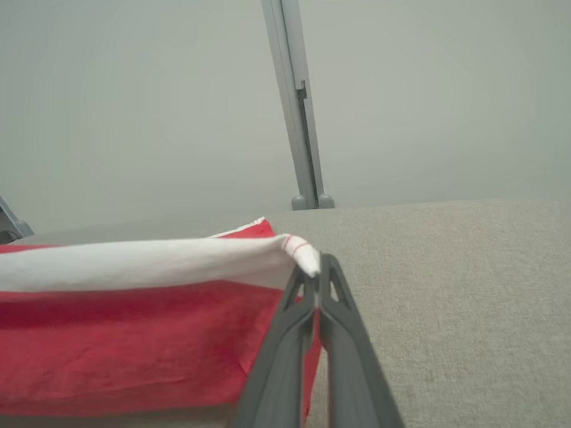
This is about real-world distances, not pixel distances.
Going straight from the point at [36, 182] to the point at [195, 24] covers 0.717 meters.
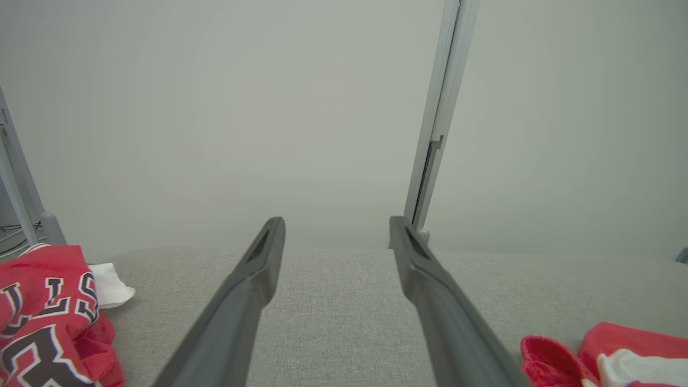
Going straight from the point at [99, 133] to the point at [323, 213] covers 0.576 meters.
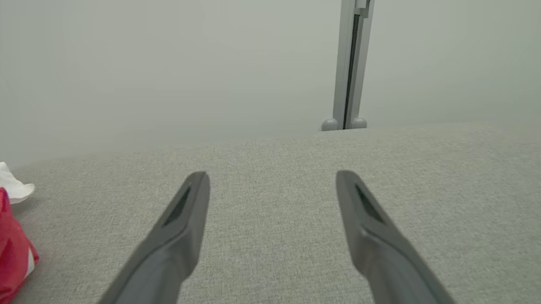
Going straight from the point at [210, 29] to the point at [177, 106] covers 0.188 meters.
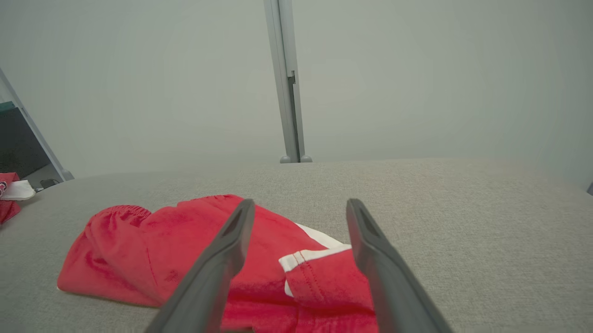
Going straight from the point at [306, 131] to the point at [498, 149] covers 0.589 meters.
